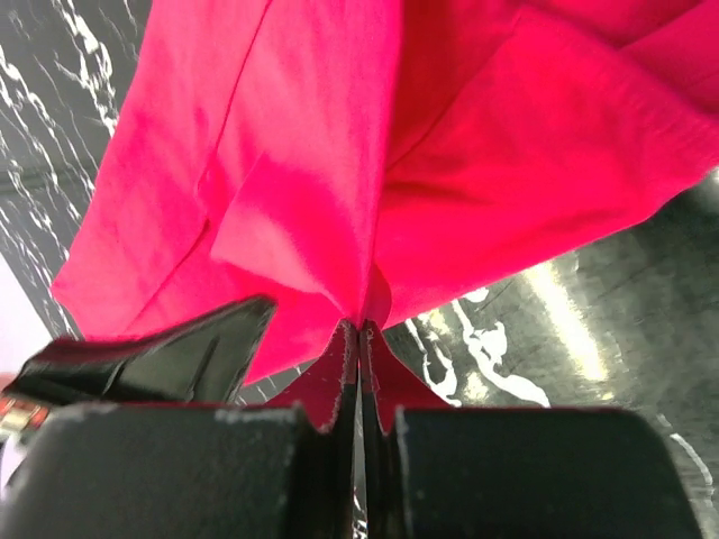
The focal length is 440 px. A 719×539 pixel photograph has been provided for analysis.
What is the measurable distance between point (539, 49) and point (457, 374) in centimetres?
16.1

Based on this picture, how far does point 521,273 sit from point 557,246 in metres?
0.024

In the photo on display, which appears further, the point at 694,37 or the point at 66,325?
the point at 66,325

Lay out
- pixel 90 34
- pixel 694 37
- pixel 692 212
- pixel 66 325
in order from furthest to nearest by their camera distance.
1. pixel 66 325
2. pixel 90 34
3. pixel 692 212
4. pixel 694 37

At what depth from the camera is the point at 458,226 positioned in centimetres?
20.2

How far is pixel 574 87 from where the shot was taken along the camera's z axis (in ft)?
0.488

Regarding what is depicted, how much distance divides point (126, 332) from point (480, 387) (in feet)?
1.336

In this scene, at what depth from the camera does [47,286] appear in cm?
60.8

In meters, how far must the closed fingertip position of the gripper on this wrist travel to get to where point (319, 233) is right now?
0.057

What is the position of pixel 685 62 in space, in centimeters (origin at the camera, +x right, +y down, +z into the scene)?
(9.6, -6.3, 13.0)

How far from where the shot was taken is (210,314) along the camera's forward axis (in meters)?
0.249

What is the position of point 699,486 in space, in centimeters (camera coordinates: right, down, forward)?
(14.5, 9.2, 18.8)

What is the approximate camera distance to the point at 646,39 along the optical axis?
135 mm

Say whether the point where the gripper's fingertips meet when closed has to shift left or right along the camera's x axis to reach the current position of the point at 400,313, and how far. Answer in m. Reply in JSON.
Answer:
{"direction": "right", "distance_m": 0.022}

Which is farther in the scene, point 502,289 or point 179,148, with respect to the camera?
point 179,148

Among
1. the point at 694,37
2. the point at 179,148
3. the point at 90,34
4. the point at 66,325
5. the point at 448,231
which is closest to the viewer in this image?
the point at 694,37

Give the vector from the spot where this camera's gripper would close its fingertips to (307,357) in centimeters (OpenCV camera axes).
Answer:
(-3.8, 3.9, 15.7)

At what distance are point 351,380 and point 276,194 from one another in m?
0.140

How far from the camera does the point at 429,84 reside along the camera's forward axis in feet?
0.593

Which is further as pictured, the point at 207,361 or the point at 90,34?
the point at 90,34

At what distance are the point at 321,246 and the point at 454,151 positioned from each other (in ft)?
0.229

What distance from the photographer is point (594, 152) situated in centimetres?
15.4

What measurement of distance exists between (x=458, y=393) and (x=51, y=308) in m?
0.642

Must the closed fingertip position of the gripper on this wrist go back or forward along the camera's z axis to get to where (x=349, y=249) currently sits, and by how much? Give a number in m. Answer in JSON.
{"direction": "forward", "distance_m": 0.026}

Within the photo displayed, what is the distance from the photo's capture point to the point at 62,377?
207 millimetres

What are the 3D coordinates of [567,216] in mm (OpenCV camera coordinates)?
(80, -23, 173)

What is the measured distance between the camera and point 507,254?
193 mm
